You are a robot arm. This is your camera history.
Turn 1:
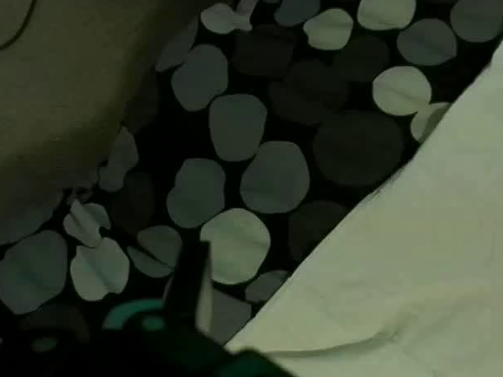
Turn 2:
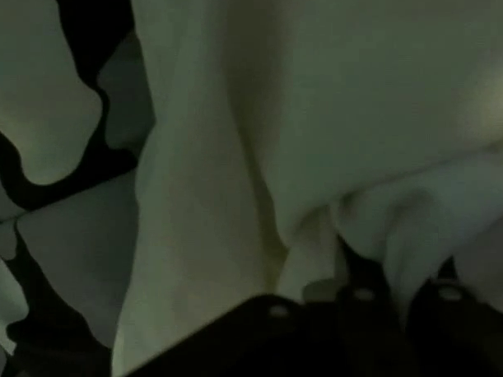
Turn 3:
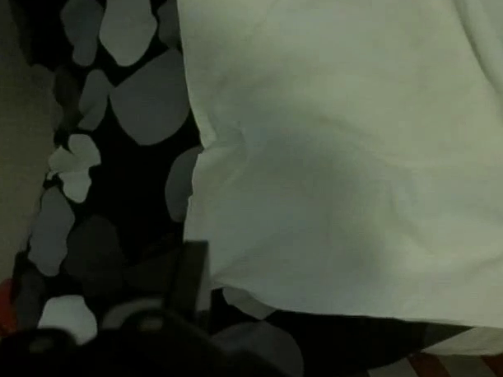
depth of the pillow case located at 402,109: 56.9 cm.
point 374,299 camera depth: 58.2 cm.
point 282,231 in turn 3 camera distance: 56.3 cm.
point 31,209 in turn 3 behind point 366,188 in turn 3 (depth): 79.3 cm.
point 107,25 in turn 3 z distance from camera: 62.3 cm.
